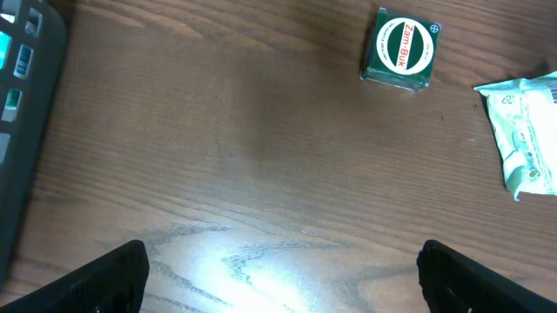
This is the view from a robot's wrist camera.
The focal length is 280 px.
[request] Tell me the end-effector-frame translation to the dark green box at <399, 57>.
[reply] 11.2 centimetres right / 4.0 centimetres up / 21.0 centimetres forward.
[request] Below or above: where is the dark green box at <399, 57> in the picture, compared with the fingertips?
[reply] Above.
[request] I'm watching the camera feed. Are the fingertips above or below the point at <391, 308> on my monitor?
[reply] Above.
